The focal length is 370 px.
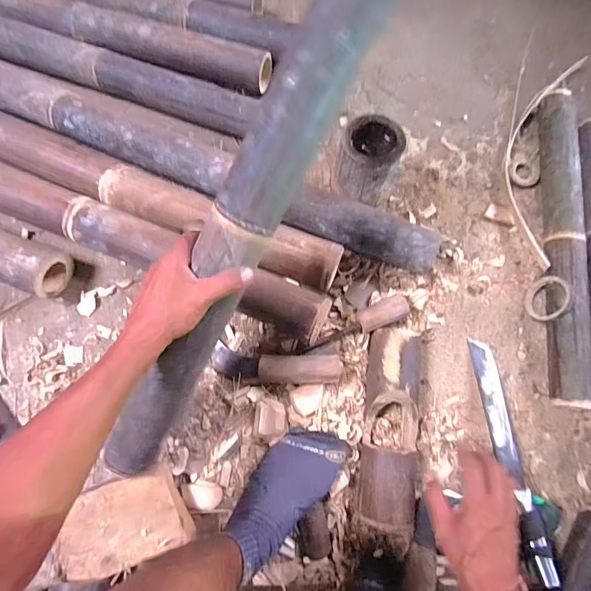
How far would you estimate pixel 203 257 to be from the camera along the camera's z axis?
401mm

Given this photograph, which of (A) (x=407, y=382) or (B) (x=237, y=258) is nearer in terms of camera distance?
(B) (x=237, y=258)

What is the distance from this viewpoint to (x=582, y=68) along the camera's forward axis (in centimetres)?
75.5

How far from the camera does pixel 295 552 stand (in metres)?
0.541

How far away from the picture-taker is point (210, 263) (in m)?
0.399

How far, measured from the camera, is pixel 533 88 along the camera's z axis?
0.749 meters

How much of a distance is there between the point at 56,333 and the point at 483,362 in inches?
28.09

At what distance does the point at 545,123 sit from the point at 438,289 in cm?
38.3

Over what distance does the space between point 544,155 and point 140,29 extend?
0.796 m

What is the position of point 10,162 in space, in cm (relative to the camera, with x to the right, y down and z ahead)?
(-48.4, -22.6, 63.0)

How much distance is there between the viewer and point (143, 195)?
610 millimetres

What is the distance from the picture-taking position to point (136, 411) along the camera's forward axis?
17.99 inches

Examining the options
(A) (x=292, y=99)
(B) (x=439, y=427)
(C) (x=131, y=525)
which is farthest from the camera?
(B) (x=439, y=427)

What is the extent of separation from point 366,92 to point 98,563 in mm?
913

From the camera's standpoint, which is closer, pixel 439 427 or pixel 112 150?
pixel 439 427

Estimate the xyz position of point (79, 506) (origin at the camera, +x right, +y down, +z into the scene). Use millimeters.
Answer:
(-303, 297, 519)

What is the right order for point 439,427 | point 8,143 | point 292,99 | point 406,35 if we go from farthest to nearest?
point 406,35 > point 8,143 > point 439,427 > point 292,99

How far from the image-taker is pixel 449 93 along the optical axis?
0.744m

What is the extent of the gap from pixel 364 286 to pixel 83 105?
573mm

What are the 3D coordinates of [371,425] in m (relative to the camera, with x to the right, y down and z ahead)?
(0.118, 0.202, 0.564)

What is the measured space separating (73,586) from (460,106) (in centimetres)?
102.4

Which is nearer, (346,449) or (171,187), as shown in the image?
(346,449)

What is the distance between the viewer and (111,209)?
609 mm
